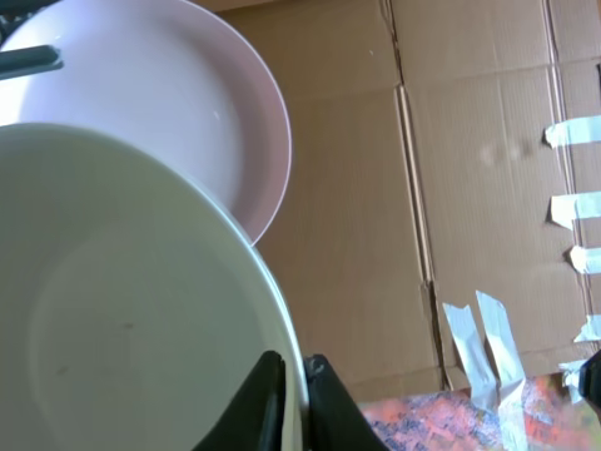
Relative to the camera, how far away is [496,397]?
80.8cm

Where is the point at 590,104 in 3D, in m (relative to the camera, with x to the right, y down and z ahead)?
(0.564, -0.235, 0.793)

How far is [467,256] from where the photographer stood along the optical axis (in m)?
0.792

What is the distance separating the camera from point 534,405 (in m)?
0.813

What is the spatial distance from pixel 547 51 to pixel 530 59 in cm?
3.8

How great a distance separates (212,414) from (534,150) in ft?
2.778

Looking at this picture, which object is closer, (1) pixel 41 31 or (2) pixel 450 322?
(1) pixel 41 31

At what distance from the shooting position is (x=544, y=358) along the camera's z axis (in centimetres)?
80.6

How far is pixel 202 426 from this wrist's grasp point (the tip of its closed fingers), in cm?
5.0

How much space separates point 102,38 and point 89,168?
0.575 feet

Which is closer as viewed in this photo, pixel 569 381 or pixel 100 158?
pixel 100 158

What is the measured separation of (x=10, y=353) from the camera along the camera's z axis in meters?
0.127

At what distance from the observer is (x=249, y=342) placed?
11.8 cm

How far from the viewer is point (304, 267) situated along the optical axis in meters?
0.785

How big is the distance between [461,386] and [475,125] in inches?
20.06

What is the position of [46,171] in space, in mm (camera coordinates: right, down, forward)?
(-71, -15, 113)

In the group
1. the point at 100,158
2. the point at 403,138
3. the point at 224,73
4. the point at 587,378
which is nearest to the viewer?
the point at 100,158

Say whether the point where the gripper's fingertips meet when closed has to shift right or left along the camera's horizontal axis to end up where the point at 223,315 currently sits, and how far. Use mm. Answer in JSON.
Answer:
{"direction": "left", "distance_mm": 20}

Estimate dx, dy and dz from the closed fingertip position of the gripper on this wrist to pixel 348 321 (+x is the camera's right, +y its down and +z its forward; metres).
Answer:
(0.095, 0.151, 0.695)

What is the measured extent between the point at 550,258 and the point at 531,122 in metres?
0.269

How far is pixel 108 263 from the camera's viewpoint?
0.411 feet

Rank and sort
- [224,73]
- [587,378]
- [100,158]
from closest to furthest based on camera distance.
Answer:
[100,158]
[587,378]
[224,73]

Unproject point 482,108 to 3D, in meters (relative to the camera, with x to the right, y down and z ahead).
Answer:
(0.350, -0.225, 0.784)

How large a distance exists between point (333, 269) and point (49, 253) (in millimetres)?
680

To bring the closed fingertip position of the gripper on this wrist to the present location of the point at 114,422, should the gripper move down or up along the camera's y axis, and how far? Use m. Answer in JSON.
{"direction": "down", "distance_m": 0.029}

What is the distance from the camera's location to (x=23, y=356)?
0.128m
